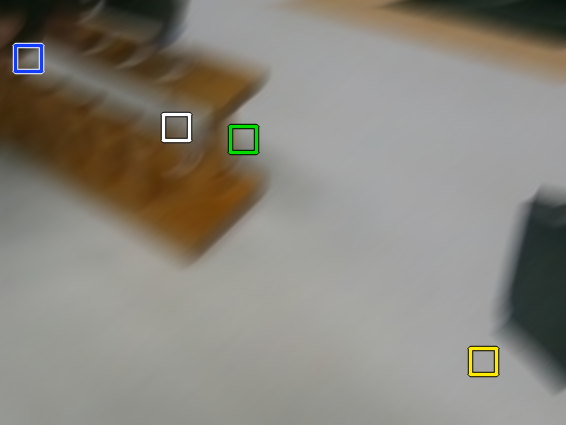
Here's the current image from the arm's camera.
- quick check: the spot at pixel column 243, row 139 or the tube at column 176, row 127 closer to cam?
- The tube at column 176, row 127
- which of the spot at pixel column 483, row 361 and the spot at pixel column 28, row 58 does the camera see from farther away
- The spot at pixel column 28, row 58
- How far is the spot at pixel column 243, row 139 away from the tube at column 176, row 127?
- 0.076 metres
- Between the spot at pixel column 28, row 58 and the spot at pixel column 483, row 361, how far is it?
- 0.422 metres
